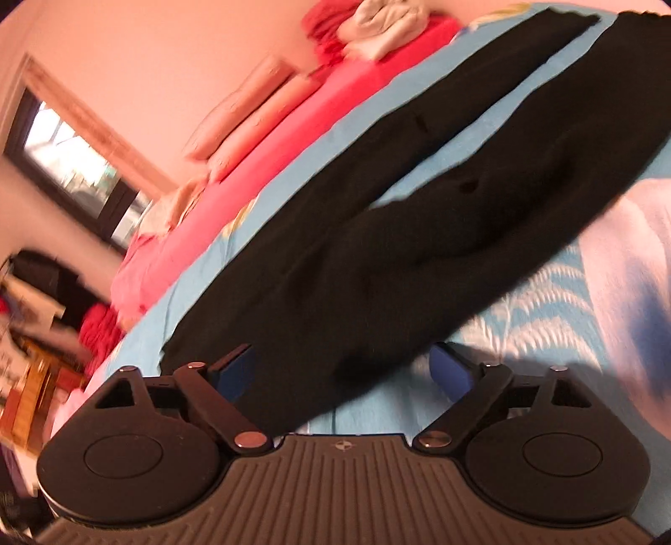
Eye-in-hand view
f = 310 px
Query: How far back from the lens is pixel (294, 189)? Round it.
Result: 16 inches
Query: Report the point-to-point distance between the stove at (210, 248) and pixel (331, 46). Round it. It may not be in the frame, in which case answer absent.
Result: absent
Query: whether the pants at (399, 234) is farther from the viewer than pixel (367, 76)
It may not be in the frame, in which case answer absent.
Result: No
